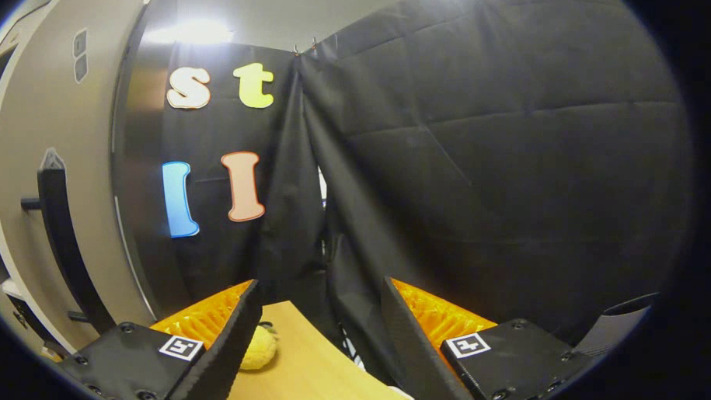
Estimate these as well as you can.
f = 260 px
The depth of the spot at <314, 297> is 109.1 cm.
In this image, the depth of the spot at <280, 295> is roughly 105.8 cm.
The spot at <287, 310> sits 86.4 cm from the camera.
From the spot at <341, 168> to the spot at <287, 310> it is 67.4 cm.
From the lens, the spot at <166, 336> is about 6.1 cm away.
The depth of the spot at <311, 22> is 118.9 cm.
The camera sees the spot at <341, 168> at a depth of 96.5 cm.
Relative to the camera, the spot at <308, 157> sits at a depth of 108.4 cm.
